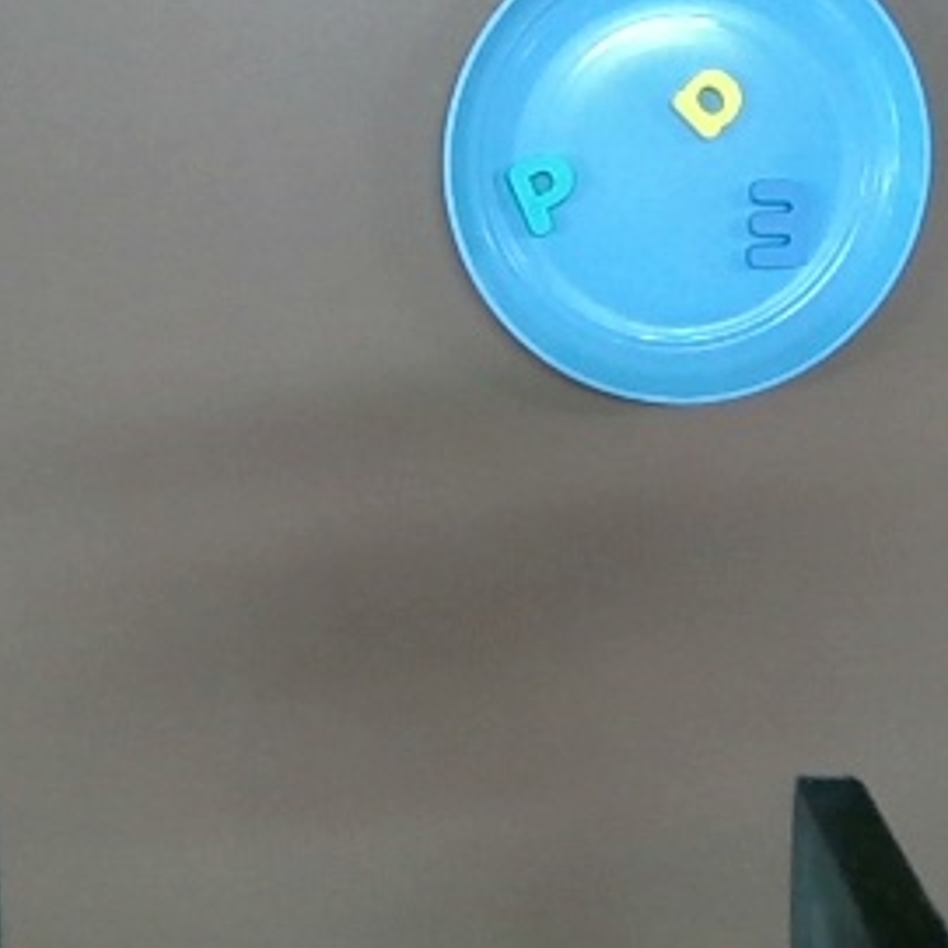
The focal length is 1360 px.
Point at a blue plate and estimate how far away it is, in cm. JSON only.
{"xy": [687, 148], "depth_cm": 56.6}
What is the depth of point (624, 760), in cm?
61.0
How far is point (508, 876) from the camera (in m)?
0.617
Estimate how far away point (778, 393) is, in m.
0.588
